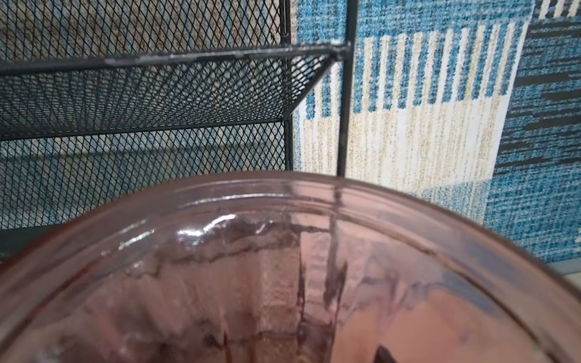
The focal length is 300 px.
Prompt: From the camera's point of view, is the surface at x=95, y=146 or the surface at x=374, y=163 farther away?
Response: the surface at x=374, y=163

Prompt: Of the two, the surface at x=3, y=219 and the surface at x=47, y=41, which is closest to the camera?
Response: the surface at x=47, y=41

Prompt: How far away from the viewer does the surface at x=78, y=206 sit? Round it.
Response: 25 centimetres

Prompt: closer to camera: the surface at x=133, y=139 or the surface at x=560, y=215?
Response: the surface at x=133, y=139

